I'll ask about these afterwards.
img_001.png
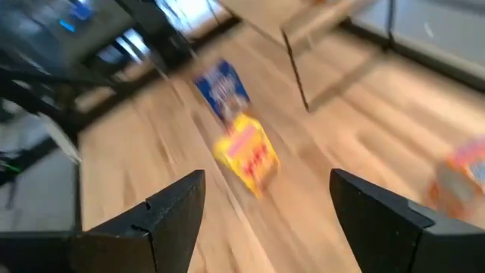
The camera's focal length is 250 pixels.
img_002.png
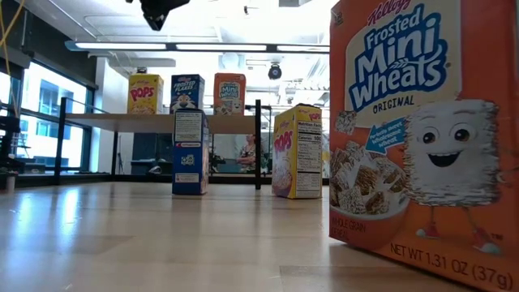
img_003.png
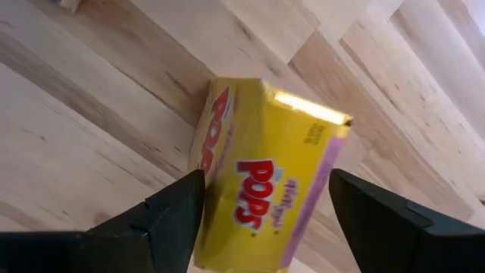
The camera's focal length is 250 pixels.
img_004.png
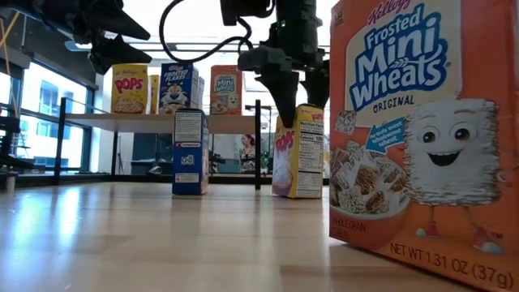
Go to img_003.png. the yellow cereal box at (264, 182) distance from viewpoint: 8.3 centimeters.
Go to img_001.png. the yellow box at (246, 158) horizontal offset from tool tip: 1.2 centimeters to the left.
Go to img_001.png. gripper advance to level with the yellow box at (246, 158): 22.2 centimeters.
